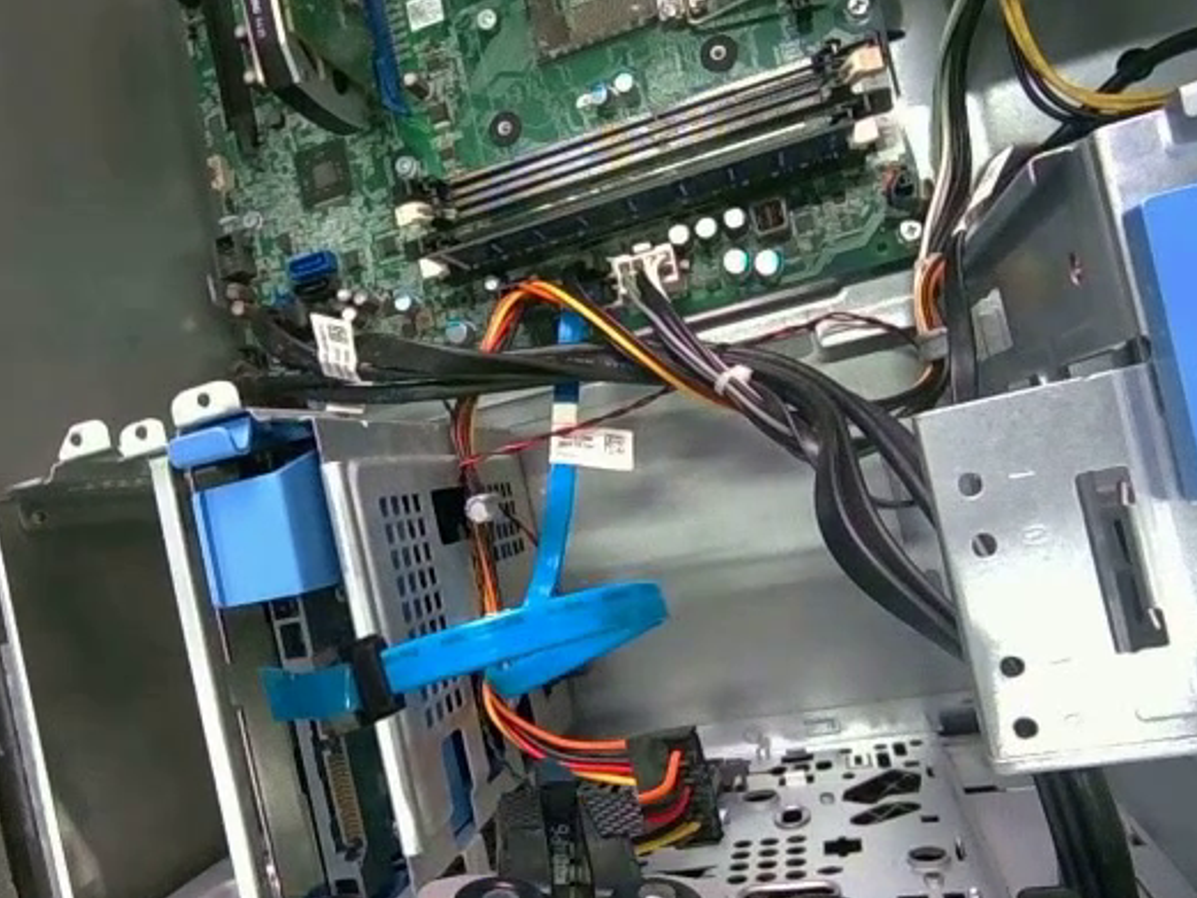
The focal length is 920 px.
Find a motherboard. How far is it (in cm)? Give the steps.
Position in the image: (456, 111)
Opposite edges: (207, 133), (899, 133)
Size in the image = 899 - 207 = 692 px
Actual size ≈ 25.3 cm
Distance from the camera = focal length · actual size / size in the image = 920 · 25.3 / 692 = 33.6 cm
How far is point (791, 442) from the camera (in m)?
0.239
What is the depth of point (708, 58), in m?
0.298
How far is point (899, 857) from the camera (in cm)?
21.5
